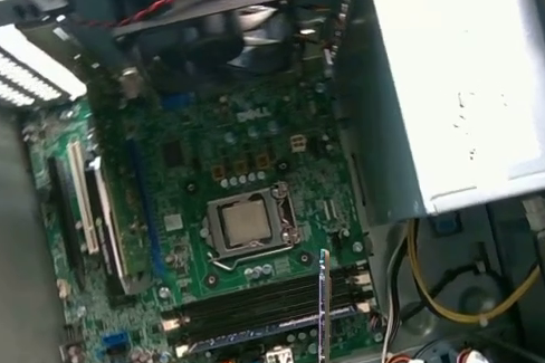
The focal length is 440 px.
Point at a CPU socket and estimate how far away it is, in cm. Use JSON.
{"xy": [247, 225], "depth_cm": 34.6}
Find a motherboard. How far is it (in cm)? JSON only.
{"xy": [192, 208], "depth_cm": 35.1}
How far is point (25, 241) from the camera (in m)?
0.323
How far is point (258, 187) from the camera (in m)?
0.351
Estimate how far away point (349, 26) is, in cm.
27.8
